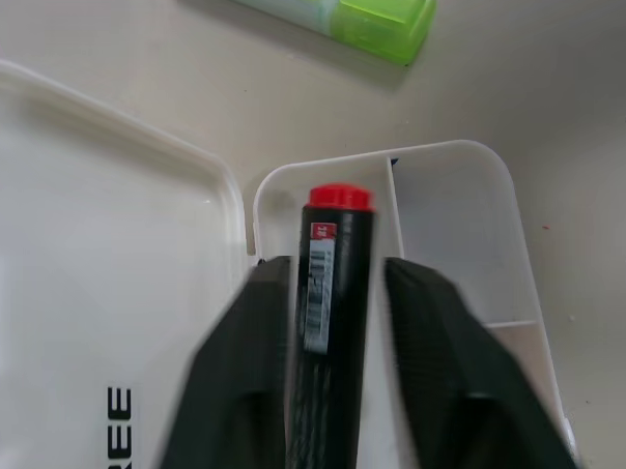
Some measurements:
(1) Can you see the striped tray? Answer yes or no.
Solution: No.
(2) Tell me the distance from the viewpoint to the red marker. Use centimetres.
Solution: Roughly 9.7cm.
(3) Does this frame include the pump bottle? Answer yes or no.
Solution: No.
